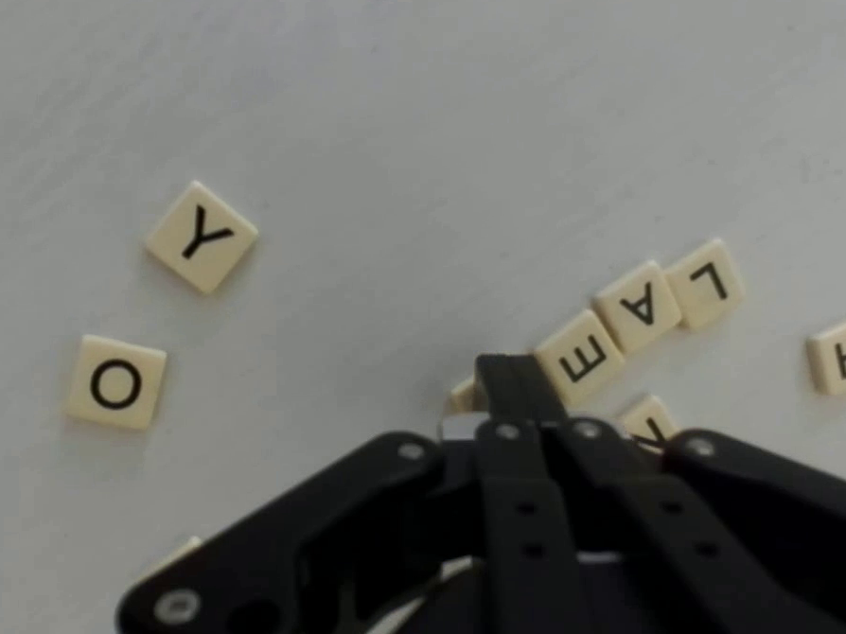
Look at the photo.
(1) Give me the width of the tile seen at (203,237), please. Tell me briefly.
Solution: Close to 1.8 cm.
